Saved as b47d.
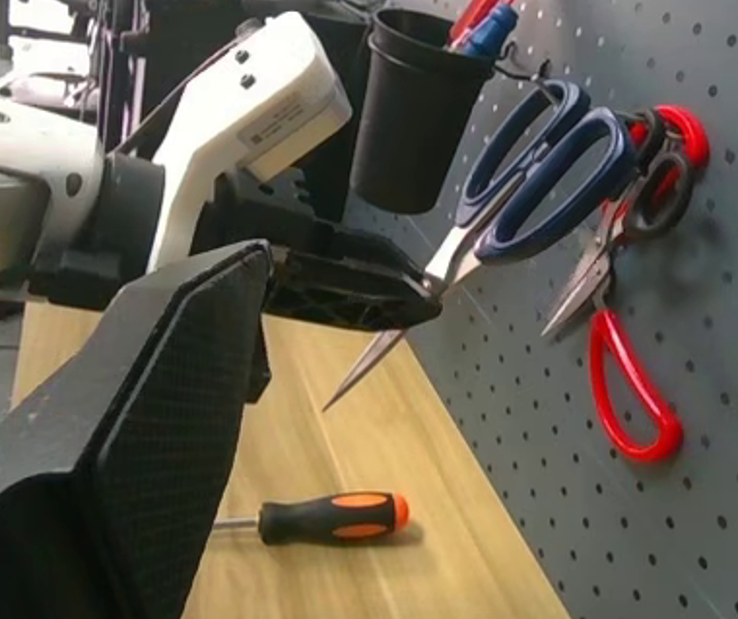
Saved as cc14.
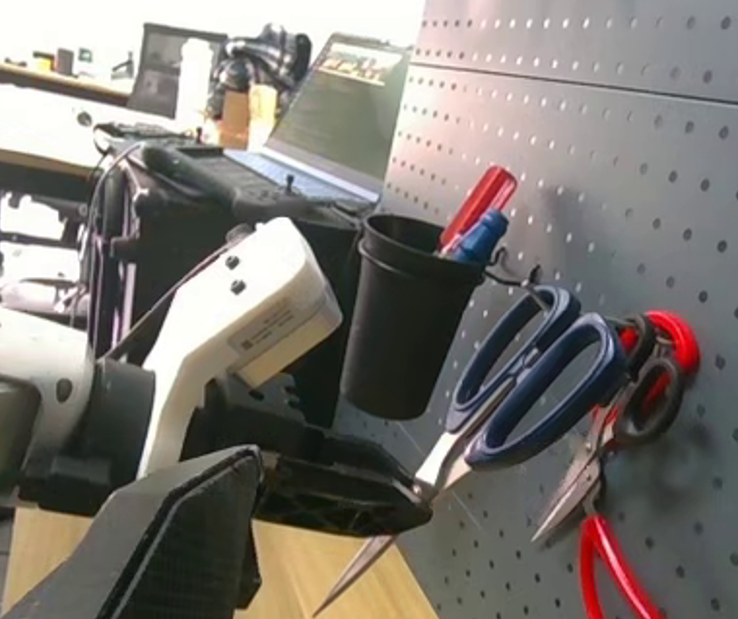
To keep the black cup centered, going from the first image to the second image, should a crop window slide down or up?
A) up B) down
B
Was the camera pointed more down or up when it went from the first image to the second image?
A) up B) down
A
